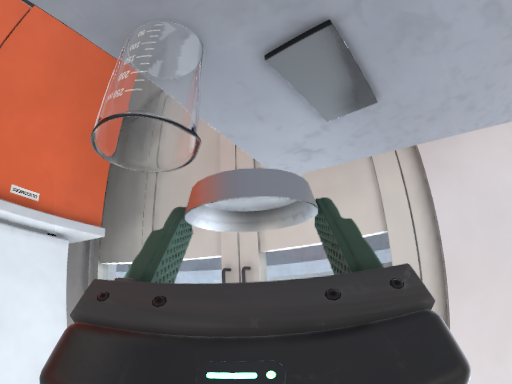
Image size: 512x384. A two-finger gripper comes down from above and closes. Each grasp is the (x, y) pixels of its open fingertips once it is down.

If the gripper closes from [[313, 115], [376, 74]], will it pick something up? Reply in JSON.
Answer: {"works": true}

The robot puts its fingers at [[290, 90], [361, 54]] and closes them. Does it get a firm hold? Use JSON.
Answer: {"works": true}

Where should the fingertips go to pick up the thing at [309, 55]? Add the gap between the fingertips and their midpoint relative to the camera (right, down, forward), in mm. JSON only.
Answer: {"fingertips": [[290, 95], [369, 60]], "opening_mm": 86, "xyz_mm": [69, -108, 221]}

